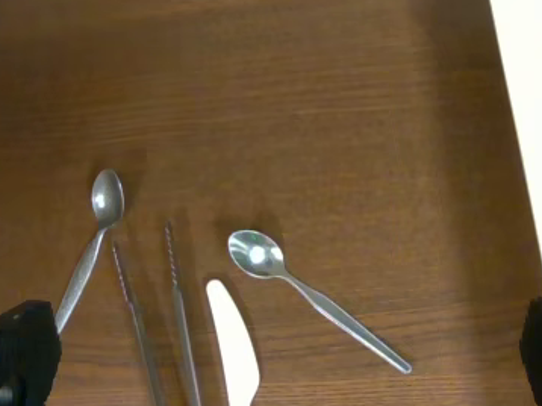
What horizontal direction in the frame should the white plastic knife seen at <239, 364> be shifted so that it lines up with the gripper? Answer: right
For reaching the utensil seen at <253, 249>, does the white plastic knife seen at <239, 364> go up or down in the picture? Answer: up
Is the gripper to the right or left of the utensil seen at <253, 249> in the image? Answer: right
